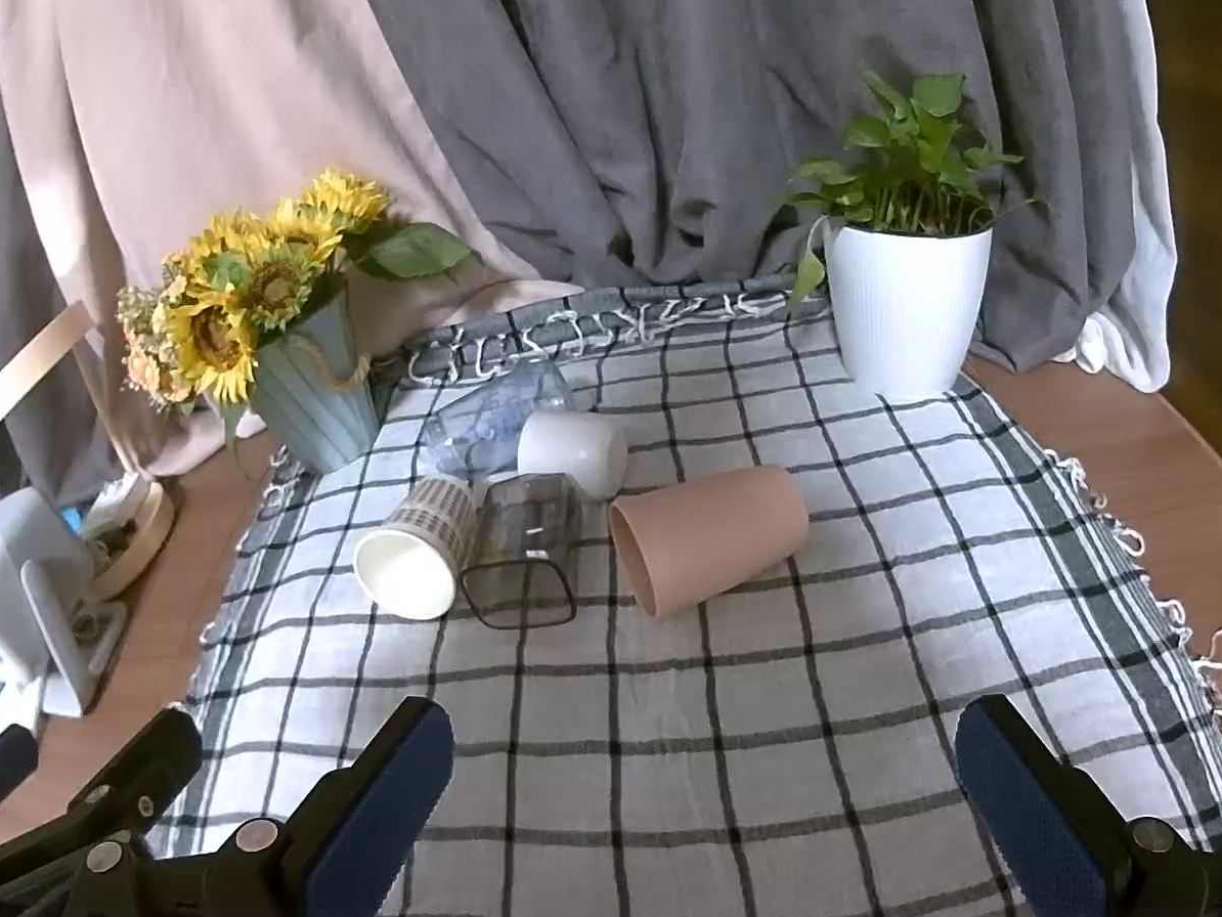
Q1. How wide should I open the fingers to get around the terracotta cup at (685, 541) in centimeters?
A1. Around 6.6 centimetres across.

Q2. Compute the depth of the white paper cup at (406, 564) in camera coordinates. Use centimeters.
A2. 37.9 centimetres or so.

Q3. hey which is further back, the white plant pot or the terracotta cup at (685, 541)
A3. Probably the white plant pot.

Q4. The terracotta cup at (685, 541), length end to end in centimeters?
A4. Somewhere around 12.0 centimetres.

